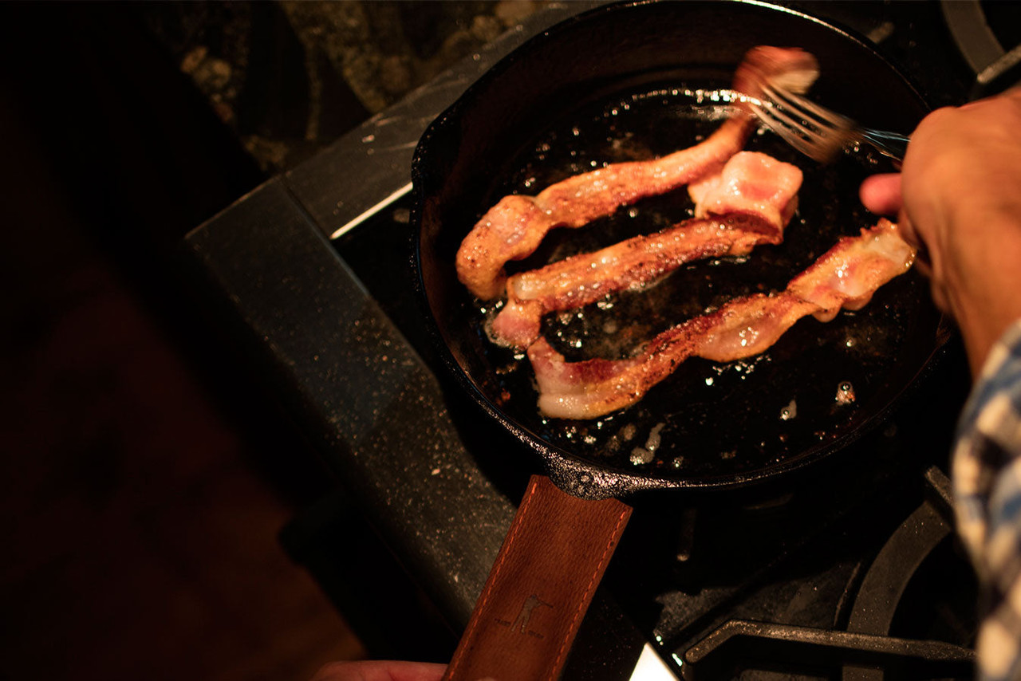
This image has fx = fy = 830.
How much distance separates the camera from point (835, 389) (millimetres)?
Around 389 millimetres.
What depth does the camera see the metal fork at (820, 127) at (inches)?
About 16.8 inches from the camera.
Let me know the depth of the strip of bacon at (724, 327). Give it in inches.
About 15.6 inches from the camera.
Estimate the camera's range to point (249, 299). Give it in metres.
Its depth is about 0.424 metres.
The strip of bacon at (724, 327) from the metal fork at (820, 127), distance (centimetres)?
It comes to 12.1 centimetres.
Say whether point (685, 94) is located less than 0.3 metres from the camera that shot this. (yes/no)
no
